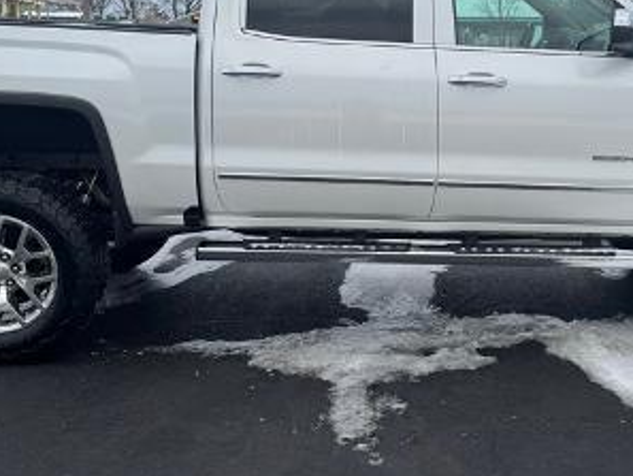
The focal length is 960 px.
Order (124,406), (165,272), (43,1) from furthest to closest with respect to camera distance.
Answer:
(43,1) > (165,272) > (124,406)

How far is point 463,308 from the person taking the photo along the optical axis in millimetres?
5765

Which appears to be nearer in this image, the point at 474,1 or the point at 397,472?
the point at 397,472

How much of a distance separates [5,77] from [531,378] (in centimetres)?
290

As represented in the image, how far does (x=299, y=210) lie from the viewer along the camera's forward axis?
4.88 metres

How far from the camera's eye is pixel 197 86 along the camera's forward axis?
468 cm

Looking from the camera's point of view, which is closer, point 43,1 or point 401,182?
point 401,182

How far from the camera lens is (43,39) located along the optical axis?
4728 millimetres

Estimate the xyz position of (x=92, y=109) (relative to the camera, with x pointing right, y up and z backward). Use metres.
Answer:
(-1.07, 0.62, -4.70)

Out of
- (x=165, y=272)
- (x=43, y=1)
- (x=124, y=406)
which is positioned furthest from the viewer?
(x=43, y=1)

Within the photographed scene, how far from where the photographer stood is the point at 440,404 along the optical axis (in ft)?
14.1

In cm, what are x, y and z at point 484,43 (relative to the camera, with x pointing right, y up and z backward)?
(84, 97, -471)

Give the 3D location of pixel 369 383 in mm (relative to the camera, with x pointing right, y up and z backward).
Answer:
(255, -674, -4561)

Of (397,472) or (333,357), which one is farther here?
(333,357)

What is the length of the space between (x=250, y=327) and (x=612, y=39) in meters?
2.50

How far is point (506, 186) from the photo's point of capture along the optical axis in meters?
4.71

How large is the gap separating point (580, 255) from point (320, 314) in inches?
64.3

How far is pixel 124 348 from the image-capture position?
5184 mm

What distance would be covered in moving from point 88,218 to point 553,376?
2.44m

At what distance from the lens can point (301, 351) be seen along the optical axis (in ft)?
16.5

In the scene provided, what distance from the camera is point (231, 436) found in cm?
405

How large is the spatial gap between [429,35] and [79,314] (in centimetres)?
222

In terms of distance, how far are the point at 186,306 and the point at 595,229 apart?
8.25 ft
